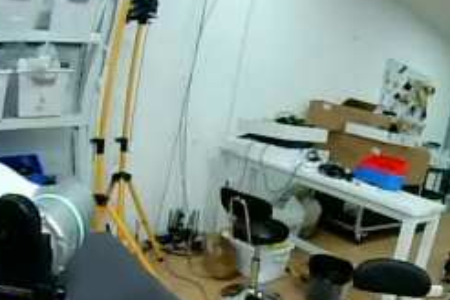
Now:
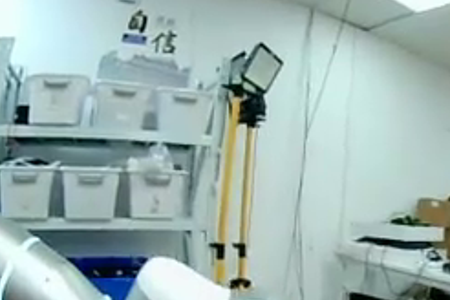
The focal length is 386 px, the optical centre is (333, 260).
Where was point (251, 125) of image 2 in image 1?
[142, 22]
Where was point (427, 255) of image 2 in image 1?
[306, 155]
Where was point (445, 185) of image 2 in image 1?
[342, 89]
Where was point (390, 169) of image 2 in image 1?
[285, 69]
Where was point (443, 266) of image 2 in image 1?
[319, 166]
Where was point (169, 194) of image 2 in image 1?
[54, 92]
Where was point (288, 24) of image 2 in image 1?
out of view
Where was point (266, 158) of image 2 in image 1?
[156, 54]
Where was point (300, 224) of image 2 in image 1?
[186, 118]
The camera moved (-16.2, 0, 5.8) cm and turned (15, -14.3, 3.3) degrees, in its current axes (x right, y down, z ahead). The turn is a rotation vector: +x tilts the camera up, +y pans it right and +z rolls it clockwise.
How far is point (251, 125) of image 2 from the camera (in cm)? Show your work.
Match in image 1: (142, 22)
Lens distortion: too large to triangulate
Estimated depth: about 188.8 cm
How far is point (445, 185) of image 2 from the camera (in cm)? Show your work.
Match in image 1: (342, 89)
Lens distortion: too large to triangulate
Estimated depth: about 330.7 cm
